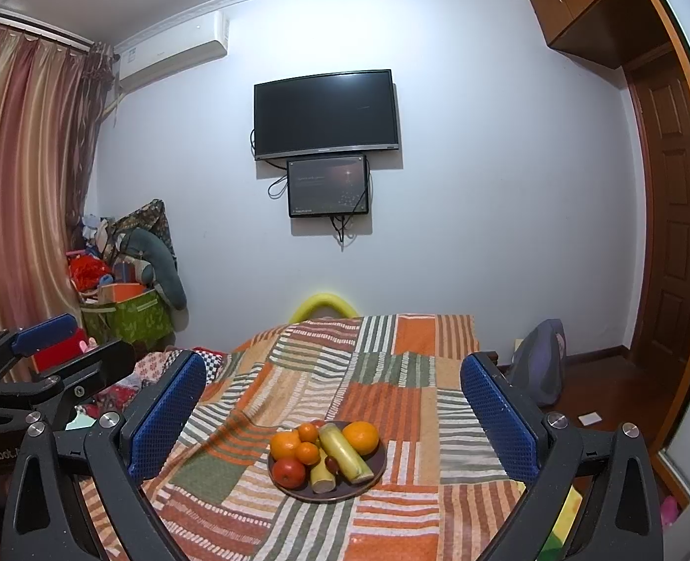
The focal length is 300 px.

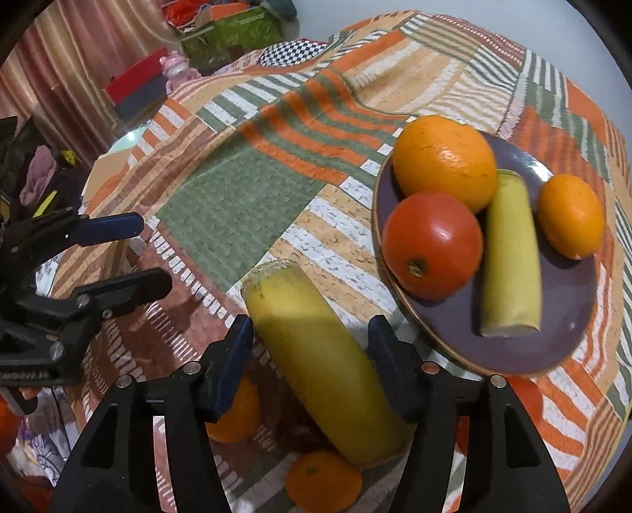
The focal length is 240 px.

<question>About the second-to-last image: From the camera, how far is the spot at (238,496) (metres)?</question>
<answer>0.36 m.</answer>
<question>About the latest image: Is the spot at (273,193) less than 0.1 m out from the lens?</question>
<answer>Nope.</answer>
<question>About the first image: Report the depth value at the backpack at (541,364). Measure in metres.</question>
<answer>1.28 m.</answer>
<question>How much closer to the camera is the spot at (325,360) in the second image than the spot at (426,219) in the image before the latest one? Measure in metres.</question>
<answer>1.39 m.</answer>
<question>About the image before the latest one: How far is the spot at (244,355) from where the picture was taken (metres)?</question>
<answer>0.82 m.</answer>
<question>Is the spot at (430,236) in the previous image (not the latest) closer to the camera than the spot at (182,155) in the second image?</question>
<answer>Nope.</answer>
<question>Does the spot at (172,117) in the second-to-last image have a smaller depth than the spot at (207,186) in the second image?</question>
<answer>Nope.</answer>
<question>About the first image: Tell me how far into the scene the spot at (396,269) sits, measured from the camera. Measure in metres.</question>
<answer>1.55 m.</answer>
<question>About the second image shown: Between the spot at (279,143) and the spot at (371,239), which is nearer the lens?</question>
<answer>The spot at (371,239).</answer>
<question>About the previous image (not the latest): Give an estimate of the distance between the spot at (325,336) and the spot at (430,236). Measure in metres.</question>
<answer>0.91 m.</answer>
